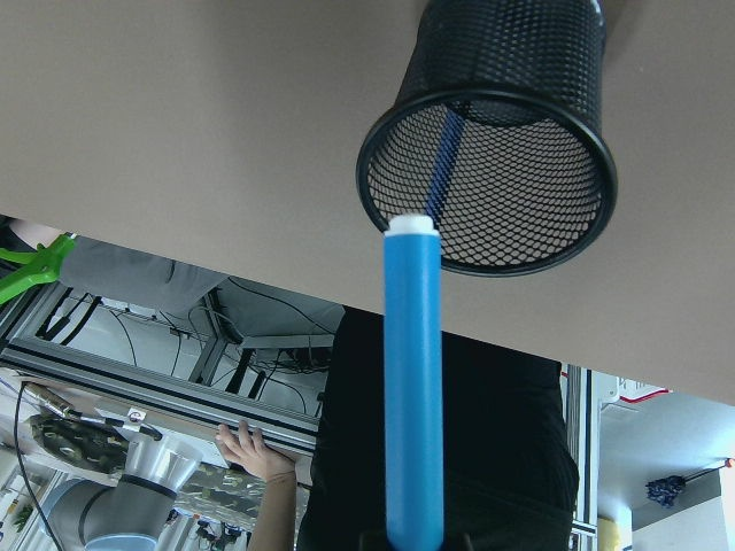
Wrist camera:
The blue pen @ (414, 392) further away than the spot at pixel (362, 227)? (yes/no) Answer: no
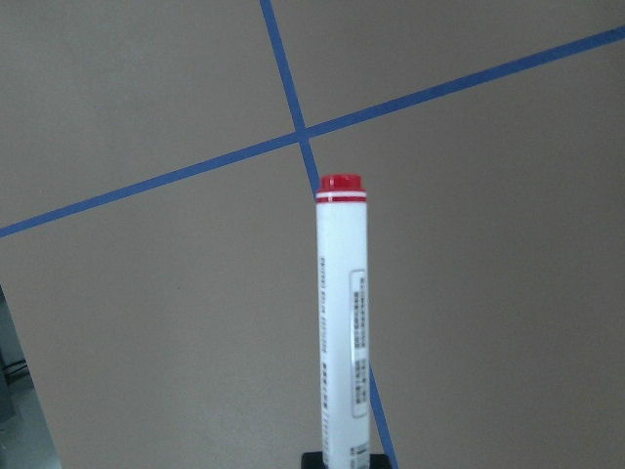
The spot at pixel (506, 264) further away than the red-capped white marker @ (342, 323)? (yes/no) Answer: yes
